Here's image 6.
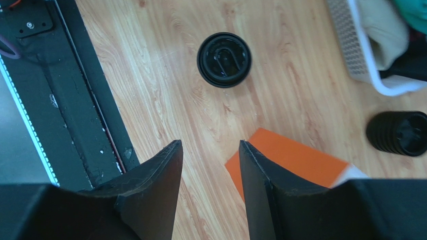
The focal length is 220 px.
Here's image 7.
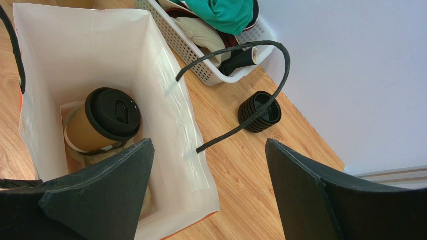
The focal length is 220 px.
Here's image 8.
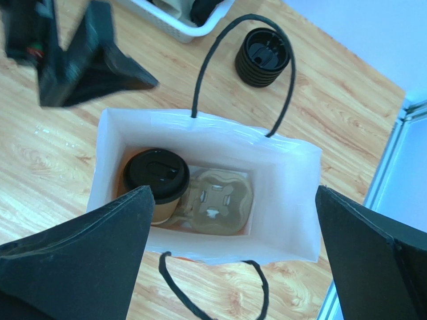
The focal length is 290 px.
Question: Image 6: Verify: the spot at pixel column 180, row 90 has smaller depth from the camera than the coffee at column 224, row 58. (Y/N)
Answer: N.

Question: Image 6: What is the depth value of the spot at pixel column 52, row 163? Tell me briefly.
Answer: 41.5 cm, roughly.

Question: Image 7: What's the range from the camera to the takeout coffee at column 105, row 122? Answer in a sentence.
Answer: The camera is 30.0 cm from the takeout coffee at column 105, row 122.

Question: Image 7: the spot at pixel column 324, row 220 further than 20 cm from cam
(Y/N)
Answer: N.

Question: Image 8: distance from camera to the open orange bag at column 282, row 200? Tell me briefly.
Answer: 36.2 cm from the camera.

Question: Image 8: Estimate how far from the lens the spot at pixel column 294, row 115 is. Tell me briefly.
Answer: 58.0 cm.

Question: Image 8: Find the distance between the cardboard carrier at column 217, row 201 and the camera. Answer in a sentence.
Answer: The camera is 51.4 cm from the cardboard carrier at column 217, row 201.

